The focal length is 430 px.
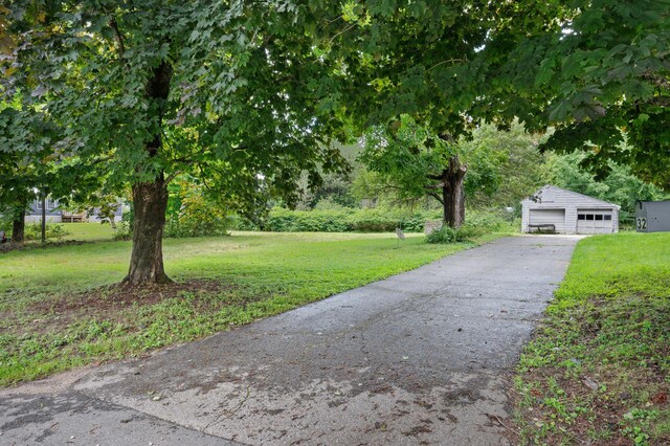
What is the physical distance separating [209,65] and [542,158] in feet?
133

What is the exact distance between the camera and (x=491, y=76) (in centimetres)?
448

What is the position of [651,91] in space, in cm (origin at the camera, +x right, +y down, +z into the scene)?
(186, -77, 254)

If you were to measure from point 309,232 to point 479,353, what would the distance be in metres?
27.0

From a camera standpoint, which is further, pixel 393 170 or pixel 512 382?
pixel 393 170

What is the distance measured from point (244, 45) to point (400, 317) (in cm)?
414

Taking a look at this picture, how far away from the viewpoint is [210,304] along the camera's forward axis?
7156mm

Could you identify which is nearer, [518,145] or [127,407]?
[127,407]

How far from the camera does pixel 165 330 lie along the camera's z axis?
5.73 meters

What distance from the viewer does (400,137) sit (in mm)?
14953

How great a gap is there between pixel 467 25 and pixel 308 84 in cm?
215

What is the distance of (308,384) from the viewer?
12.8ft

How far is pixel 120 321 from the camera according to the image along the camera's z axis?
20.2 ft

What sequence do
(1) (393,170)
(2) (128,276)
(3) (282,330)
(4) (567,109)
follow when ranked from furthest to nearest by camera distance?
(1) (393,170)
(2) (128,276)
(3) (282,330)
(4) (567,109)

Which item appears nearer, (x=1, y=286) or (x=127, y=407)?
(x=127, y=407)

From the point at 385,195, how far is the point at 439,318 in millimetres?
16684

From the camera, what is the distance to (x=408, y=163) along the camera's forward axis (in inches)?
640

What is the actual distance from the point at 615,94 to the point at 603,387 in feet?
7.76

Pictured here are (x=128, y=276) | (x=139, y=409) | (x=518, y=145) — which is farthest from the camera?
(x=518, y=145)

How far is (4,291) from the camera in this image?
27.8ft

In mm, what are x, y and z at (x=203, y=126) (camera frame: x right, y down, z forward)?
(-1969, -1451, 6473)

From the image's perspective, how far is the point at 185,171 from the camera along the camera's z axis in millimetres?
7055

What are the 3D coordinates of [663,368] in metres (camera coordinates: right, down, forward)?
(2.86, 1.26, 3.76)
